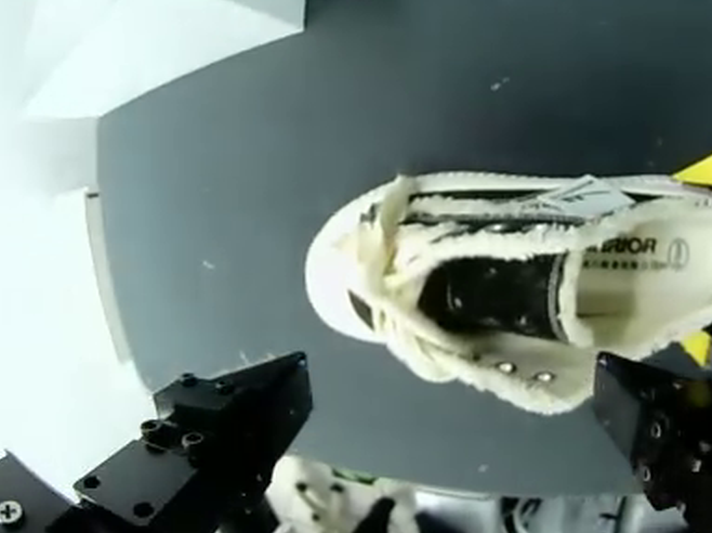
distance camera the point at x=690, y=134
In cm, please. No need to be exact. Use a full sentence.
Along the camera's viewing axis, the point at x=690, y=134 is 16 cm out.

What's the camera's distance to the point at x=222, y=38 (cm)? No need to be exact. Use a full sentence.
The photo places the point at x=222, y=38 at a depth of 25 cm.

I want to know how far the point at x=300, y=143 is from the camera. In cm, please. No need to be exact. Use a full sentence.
Measured from the camera, the point at x=300, y=143 is 28 cm away.

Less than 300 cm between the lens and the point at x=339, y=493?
yes

